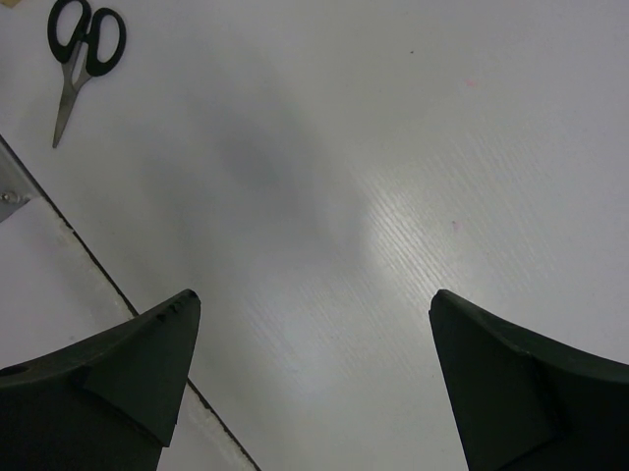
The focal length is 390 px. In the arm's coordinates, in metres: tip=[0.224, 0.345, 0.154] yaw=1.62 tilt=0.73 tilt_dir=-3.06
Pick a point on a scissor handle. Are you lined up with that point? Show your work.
Scissor handle: at (62, 53)
Going straight down, the gripper lands at: (323, 244)
Gap right in the image ≈ -0.201 m
Gap up in the image ≈ 0.152 m
Image right, in the arm's axes = (cos(yaw), sin(yaw)) = (cos(1.62), sin(1.62)) = (-0.049, 0.999)
Image up, in the arm's axes = (-sin(yaw), cos(yaw)) = (-0.999, -0.049)
Move = gap right × image right + gap up × image up = -0.201 × (-0.049, 0.999) + 0.152 × (-0.999, -0.049) = (-0.142, -0.208) m
Target = tip + move = (0.224, 0.345) + (-0.142, -0.208) = (0.082, 0.137) m
Length of the move = √((-0.142)² + (-0.208)²) = 0.252 m
Lined up (within 0.02 m)? 0.252 ≥ 0.02, so no
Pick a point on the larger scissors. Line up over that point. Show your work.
Larger scissors: at (85, 33)
Going straight down, the gripper lands at: (323, 244)
Gap right in the image ≈ -0.180 m
Gap up in the image ≈ 0.166 m
Image right, in the arm's axes = (cos(yaw), sin(yaw)) = (cos(1.62), sin(1.62)) = (-0.049, 0.999)
Image up, in the arm's axes = (-sin(yaw), cos(yaw)) = (-0.999, -0.049)
Move = gap right × image right + gap up × image up = -0.180 × (-0.049, 0.999) + 0.166 × (-0.999, -0.049) = (-0.157, -0.188) m
Target = tip + move = (0.224, 0.345) + (-0.157, -0.188) = (0.067, 0.157) m
Length of the move = √((-0.157)² + (-0.188)²) = 0.245 m
Lined up before the move (within 0.02 m)? 0.245 ≥ 0.02, so no
